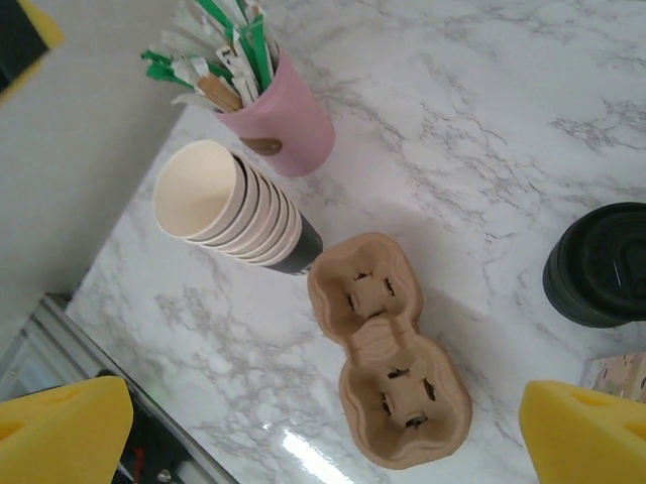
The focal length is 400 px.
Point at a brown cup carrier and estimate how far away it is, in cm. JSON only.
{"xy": [402, 392], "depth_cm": 38.5}
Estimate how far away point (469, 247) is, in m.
0.438
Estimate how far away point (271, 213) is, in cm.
35.9
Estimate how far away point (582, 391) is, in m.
0.083
